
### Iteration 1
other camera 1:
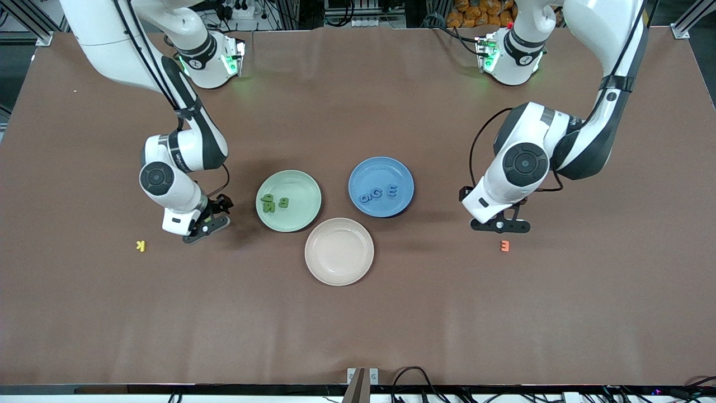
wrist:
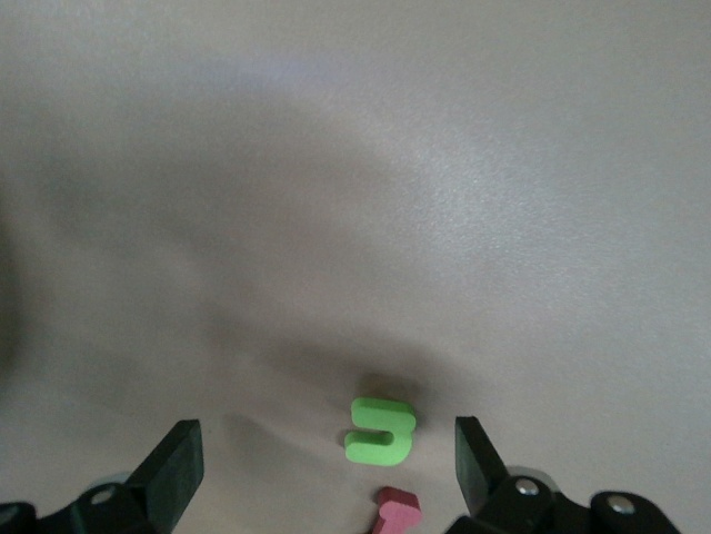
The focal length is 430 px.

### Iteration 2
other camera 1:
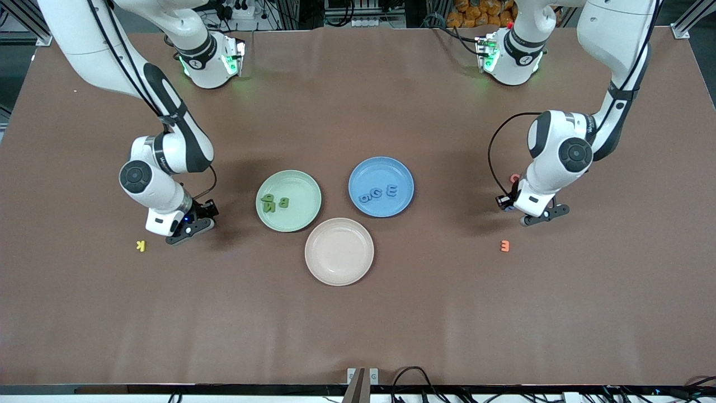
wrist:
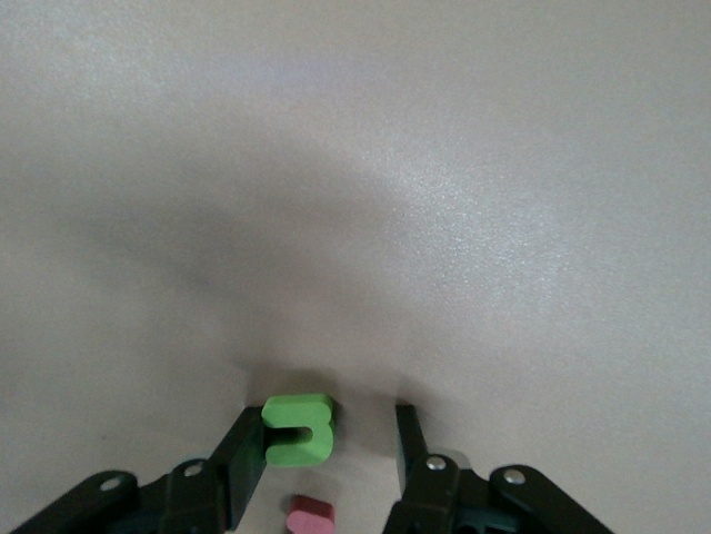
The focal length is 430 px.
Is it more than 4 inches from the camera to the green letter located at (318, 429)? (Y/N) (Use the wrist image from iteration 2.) Y.
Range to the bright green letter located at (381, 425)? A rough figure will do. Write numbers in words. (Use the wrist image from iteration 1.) Six inches.
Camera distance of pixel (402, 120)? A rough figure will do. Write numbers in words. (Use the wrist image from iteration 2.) Six inches.
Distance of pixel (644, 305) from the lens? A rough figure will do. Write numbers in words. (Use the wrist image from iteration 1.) Six inches.
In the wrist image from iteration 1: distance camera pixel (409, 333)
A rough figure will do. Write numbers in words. Six inches.
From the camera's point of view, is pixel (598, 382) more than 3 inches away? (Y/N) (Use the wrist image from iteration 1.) Y.
